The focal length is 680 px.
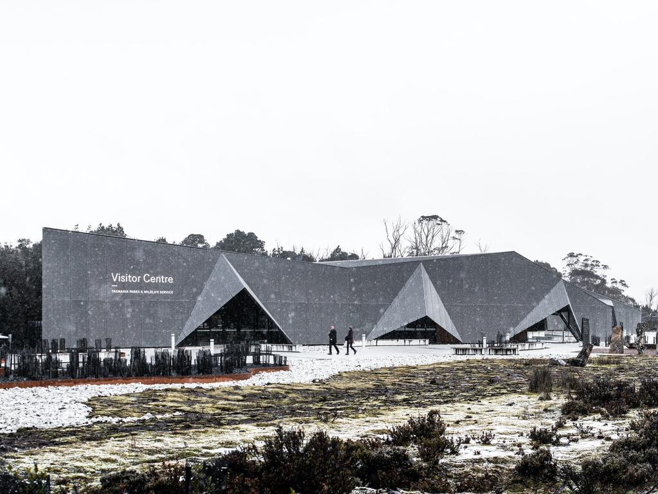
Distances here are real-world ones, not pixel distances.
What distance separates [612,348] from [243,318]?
14.2 meters

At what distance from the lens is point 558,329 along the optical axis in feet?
130

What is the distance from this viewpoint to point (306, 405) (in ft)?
32.9

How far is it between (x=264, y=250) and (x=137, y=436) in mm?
51079

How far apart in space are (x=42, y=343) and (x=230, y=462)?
47.9ft

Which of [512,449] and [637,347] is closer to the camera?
[512,449]

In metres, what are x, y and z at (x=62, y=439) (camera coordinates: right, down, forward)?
(-2.86, 2.06, 7.34)

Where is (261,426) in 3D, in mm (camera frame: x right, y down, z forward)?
(-804, 2123, 8109)

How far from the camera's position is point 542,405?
9.88 meters

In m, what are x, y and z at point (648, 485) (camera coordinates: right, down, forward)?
(2.45, 1.83, 5.24)

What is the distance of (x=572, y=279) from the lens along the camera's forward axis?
74938 millimetres

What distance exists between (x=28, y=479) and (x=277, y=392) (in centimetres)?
752

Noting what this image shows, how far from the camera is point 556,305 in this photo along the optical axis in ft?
109

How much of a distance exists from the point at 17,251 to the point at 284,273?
13.9m

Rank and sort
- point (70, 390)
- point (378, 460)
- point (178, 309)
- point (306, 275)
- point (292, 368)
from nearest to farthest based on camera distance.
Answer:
point (378, 460), point (70, 390), point (292, 368), point (178, 309), point (306, 275)

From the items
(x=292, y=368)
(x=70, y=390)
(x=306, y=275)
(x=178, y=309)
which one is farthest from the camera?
(x=306, y=275)

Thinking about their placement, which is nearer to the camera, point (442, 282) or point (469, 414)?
point (469, 414)

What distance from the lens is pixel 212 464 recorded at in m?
4.41

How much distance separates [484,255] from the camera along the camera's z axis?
31.8 m

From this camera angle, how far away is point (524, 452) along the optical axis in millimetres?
6406

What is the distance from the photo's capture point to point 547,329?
38.5 meters

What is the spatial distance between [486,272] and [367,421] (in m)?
24.0
